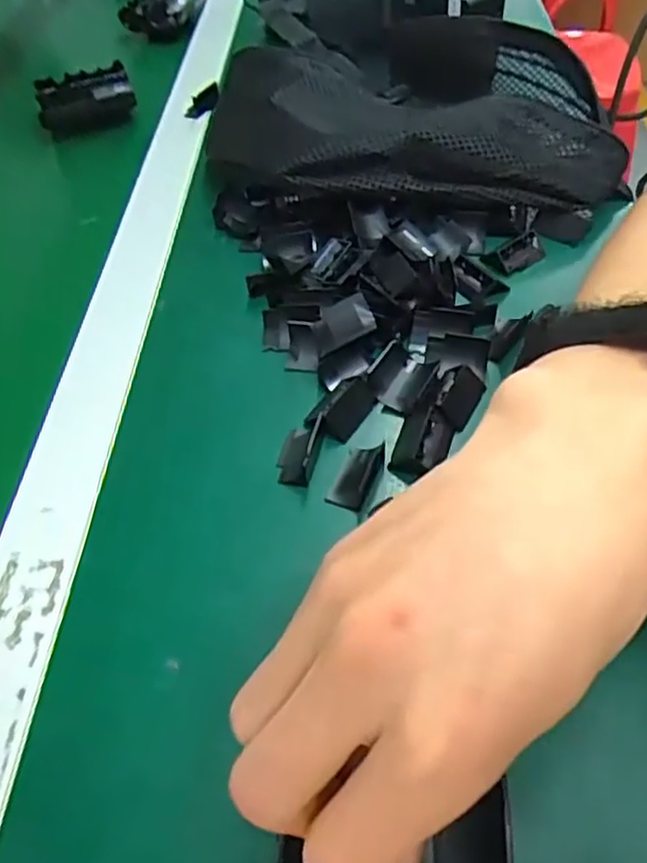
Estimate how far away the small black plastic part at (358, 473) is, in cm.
30.7
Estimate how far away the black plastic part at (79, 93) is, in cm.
56.7
